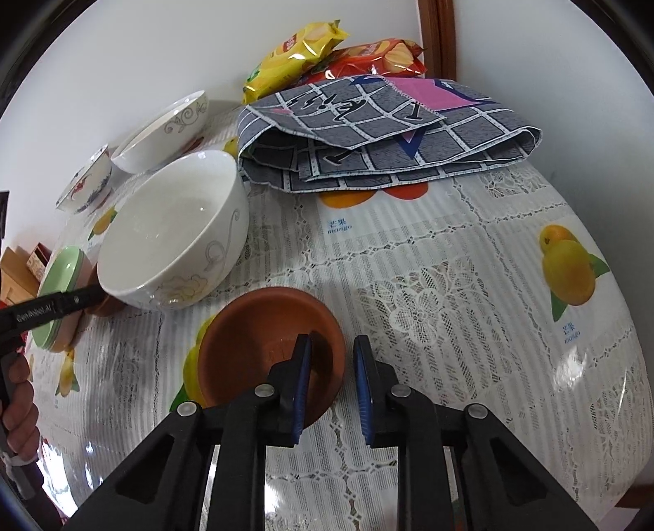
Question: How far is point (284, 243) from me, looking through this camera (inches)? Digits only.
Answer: 6.8

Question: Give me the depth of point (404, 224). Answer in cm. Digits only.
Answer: 16.1

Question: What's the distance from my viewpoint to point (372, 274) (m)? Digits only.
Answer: 0.146

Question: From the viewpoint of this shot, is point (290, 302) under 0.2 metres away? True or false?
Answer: True

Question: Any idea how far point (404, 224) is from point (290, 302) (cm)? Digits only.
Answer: 9.2

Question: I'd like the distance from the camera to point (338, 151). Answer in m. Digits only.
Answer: 0.184

